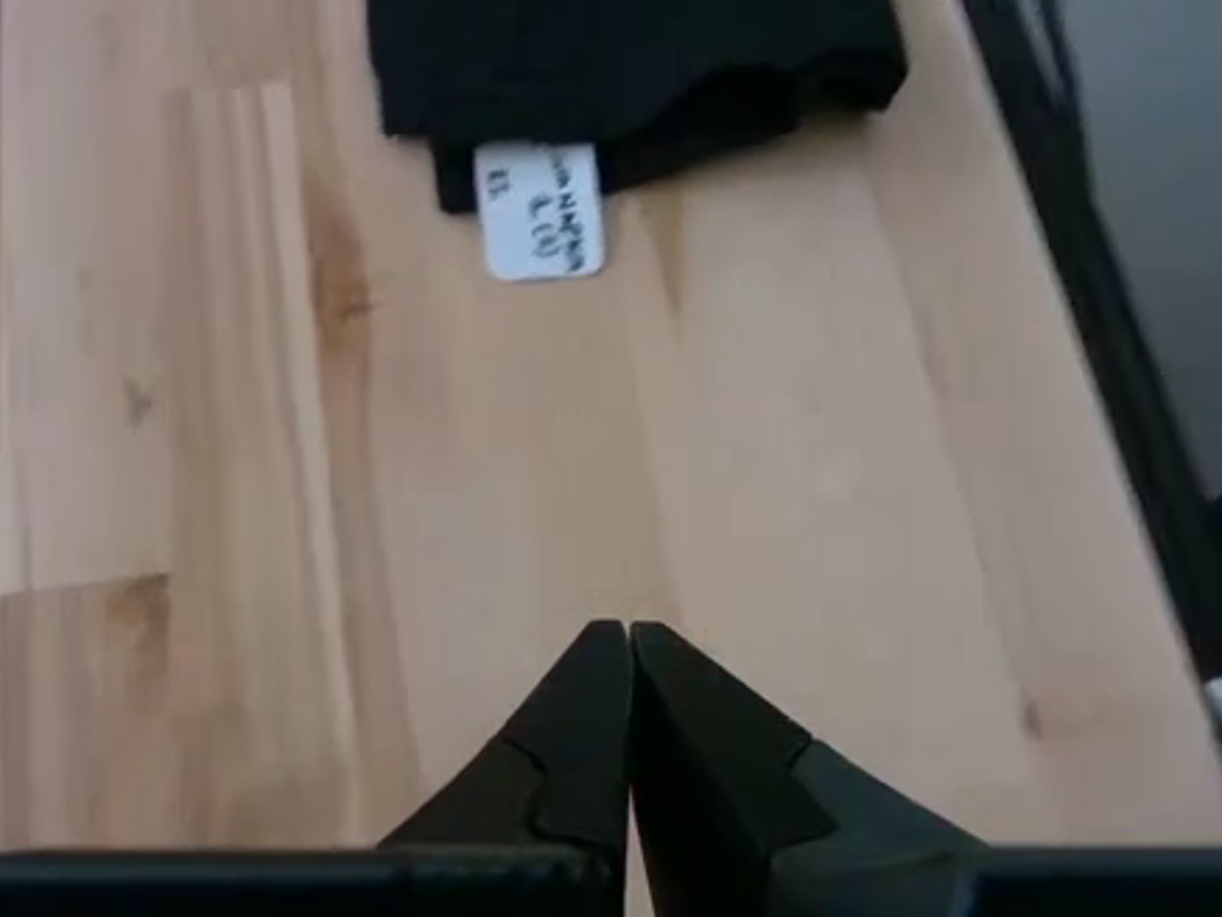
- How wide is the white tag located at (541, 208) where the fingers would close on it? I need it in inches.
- 1.4 in
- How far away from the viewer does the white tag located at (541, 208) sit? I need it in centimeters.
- 27.0 cm
